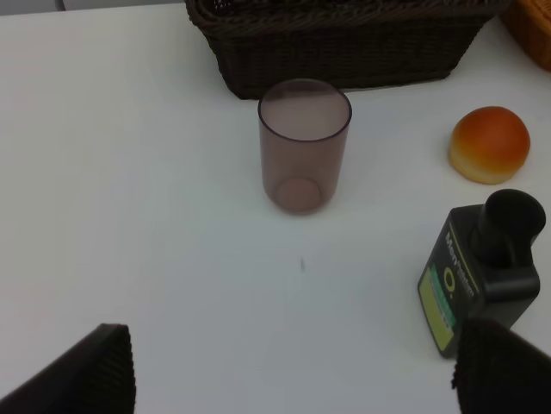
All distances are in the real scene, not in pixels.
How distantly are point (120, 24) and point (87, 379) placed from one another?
0.57 m

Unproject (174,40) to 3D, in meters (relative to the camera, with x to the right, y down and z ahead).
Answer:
(-0.116, -0.186, 0.578)

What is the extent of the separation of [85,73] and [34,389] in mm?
505

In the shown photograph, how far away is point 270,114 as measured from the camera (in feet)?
1.28

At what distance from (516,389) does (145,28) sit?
22.85 inches

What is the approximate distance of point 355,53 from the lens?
48.2cm

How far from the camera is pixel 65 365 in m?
0.10

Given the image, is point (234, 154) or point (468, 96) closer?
point (234, 154)

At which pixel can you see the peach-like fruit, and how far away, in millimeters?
[490, 143], 429 millimeters

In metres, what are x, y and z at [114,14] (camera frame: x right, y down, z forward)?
(-0.191, -0.224, 0.607)

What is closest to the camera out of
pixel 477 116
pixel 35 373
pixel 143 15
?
pixel 35 373

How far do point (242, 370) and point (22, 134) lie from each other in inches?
12.06

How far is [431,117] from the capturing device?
0.51 m

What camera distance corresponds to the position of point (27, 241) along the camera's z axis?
0.41 m

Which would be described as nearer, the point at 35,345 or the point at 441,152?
the point at 35,345

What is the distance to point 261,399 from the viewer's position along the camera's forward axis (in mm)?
338

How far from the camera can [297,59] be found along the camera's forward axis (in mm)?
479

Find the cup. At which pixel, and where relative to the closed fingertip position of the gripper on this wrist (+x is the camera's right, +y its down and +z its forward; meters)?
(303, 143), offset (0.012, -0.075, 0.229)

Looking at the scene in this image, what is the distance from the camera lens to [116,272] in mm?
395
